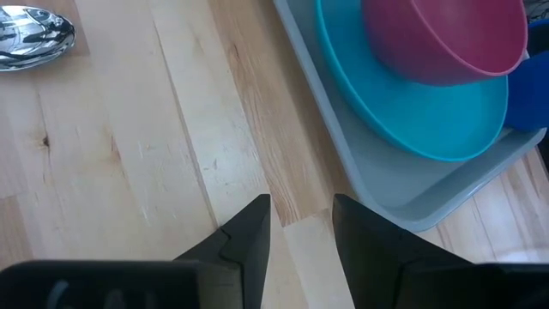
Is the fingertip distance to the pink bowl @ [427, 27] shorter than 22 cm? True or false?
True.

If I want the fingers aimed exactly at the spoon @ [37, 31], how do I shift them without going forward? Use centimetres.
Shift 13.9 cm to the left and 6.7 cm up.

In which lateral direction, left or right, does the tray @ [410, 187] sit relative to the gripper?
Going by the photo, right.

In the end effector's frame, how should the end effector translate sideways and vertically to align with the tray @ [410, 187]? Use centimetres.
Aligning the claw with the tray @ [410, 187] in the tool frame takes 11.9 cm to the right and 6.7 cm down.

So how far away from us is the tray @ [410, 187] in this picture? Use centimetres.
The tray @ [410, 187] sits about 26.9 cm away.

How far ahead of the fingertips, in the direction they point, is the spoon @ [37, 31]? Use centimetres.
Roughly 6.7 cm ahead of the tips.

